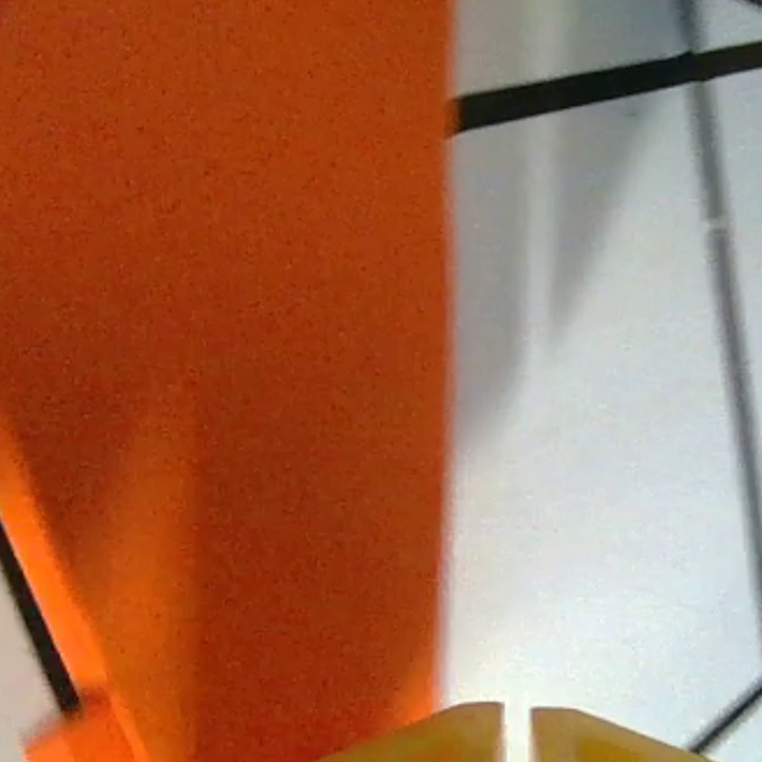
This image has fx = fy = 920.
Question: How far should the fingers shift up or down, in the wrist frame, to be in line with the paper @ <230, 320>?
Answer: 1.7in up

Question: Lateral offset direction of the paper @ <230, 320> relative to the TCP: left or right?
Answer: left

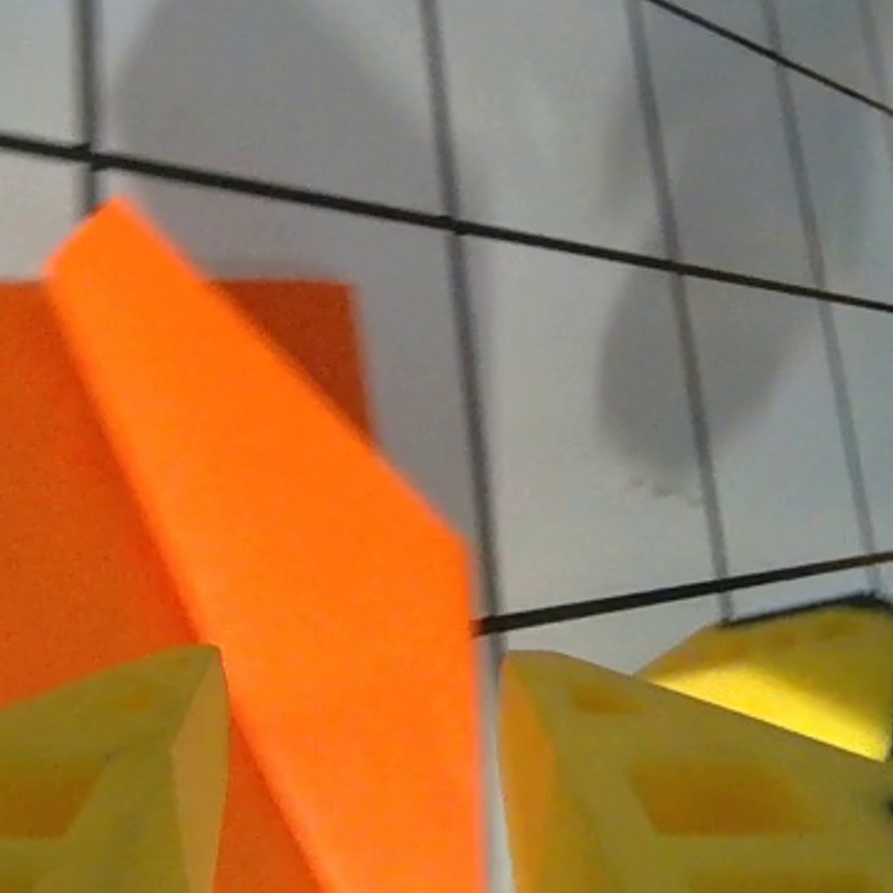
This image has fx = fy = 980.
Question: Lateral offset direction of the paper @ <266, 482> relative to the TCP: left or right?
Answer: left

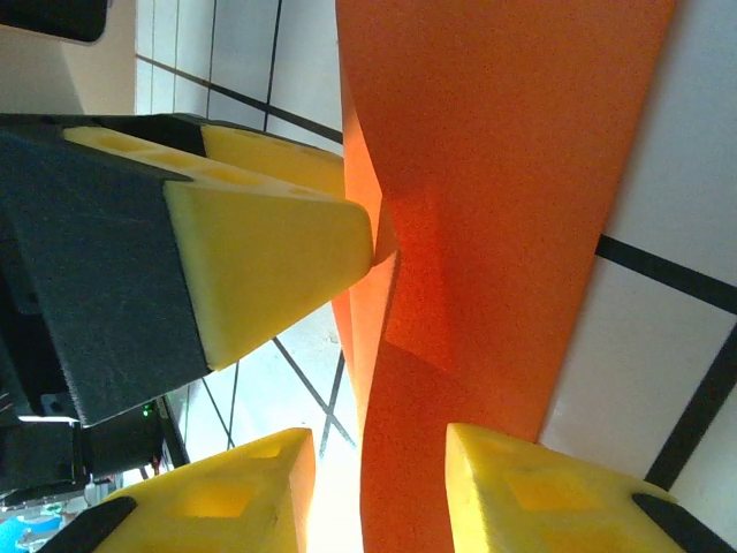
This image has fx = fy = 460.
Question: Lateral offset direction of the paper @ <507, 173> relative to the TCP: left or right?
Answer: right

